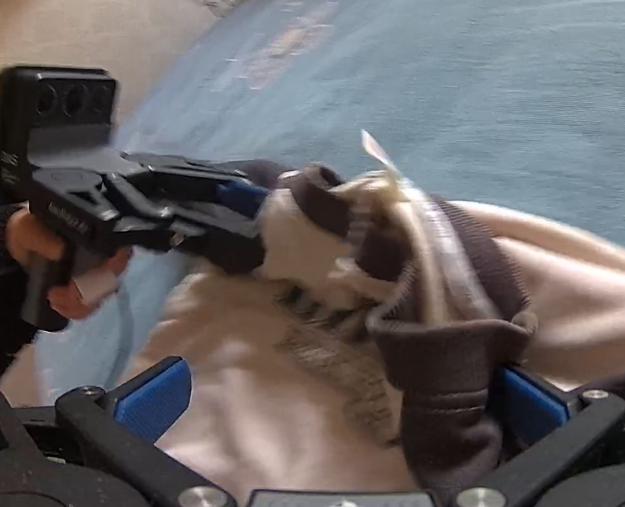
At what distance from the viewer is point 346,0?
1.579 ft

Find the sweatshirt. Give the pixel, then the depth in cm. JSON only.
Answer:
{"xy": [265, 390], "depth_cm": 21.2}

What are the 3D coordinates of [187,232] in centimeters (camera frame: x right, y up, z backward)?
(-5.7, 0.9, -21.0)

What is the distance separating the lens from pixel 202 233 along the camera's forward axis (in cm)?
21.4

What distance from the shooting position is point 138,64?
1561 millimetres

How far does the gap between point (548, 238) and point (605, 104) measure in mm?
77

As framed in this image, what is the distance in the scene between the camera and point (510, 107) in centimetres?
21.4

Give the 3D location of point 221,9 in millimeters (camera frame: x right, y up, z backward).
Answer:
(-370, 957, -1662)

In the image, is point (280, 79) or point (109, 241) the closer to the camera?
point (109, 241)

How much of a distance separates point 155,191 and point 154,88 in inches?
36.24

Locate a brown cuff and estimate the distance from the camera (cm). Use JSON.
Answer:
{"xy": [448, 390], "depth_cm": 11.7}

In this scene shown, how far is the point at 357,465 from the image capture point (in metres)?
0.157

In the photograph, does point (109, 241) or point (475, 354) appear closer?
point (475, 354)

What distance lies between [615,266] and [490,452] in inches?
2.96

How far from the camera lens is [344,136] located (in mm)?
306

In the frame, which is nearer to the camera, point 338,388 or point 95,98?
point 338,388

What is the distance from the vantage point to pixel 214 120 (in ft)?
1.736

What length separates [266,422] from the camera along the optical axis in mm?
200

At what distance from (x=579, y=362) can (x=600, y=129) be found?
105 mm
